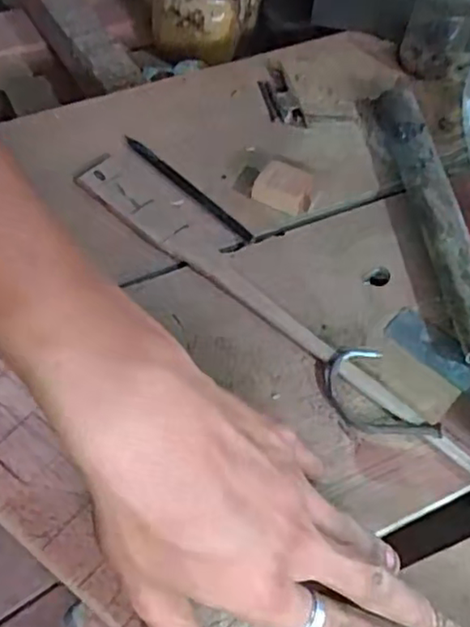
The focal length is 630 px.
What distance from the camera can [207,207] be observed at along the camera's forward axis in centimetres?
47.2

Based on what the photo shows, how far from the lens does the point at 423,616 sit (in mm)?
291

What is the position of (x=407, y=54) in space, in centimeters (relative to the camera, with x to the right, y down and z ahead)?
(15.5, -23.4, 57.1)

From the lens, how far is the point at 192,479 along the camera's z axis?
0.229m

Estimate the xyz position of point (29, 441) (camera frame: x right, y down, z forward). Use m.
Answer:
(-0.108, 0.067, 0.324)

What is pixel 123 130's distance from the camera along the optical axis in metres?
0.516

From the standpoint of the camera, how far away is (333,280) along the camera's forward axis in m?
0.454

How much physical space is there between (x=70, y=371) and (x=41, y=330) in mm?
18

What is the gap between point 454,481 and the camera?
38.1 centimetres

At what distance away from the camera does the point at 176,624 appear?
0.849 feet

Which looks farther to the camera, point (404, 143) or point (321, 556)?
point (404, 143)

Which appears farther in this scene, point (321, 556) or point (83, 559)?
point (83, 559)

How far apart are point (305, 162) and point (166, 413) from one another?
33.0cm

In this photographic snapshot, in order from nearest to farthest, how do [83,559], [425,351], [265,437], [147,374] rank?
[147,374] → [265,437] → [83,559] → [425,351]

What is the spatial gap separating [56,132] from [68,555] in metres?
0.350

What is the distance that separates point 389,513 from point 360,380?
81 mm

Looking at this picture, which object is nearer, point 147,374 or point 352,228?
point 147,374

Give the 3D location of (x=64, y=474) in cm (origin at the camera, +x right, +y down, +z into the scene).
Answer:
(-8.7, 8.1, 31.7)

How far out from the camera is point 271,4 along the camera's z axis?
2.373 feet

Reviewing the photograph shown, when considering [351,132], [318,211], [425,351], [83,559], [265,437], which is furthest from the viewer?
[351,132]

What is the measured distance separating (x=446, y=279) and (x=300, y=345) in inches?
4.51

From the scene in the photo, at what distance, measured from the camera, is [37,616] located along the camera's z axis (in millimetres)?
918

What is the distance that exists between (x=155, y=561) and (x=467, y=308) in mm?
274
